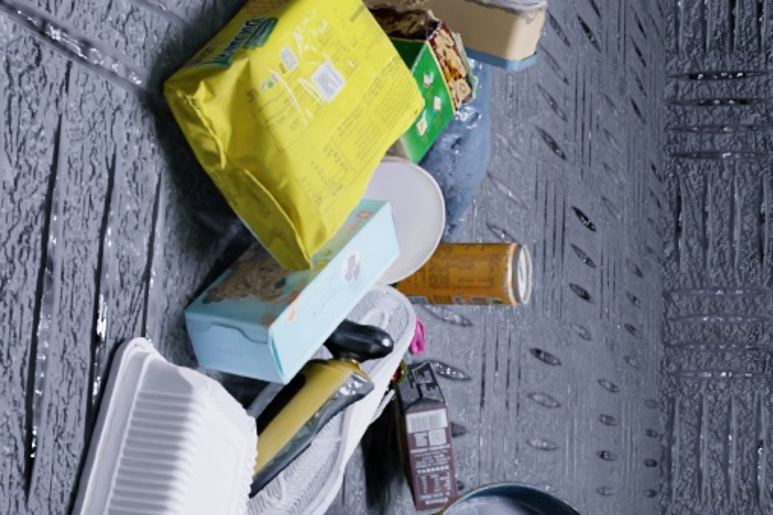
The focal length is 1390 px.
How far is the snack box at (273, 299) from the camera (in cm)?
100.2
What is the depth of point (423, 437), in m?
1.286
